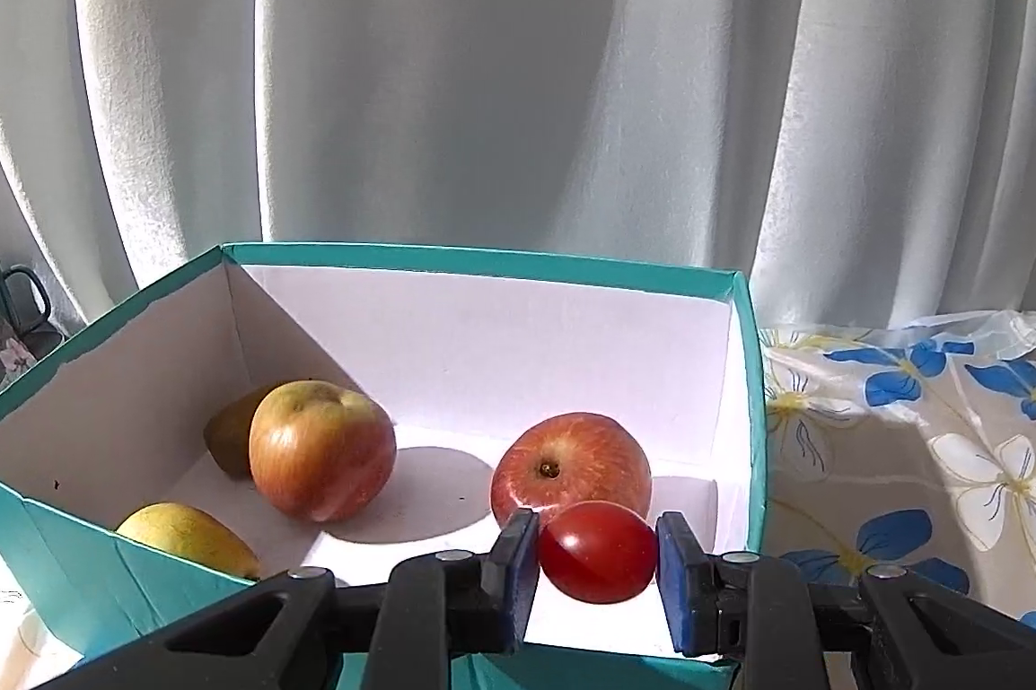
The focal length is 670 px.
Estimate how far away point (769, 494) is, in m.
0.326
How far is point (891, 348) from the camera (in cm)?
44.9
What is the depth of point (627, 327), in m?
0.310
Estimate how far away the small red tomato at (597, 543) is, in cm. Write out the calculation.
Physical size ≈ 2.1 cm
Edges: (597, 501), (597, 603)
Size in pixels = 603 - 501 = 102 px
Distance = focal length · physical size / size in pixels = 670 · 2.1 / 102 = 13.8 cm
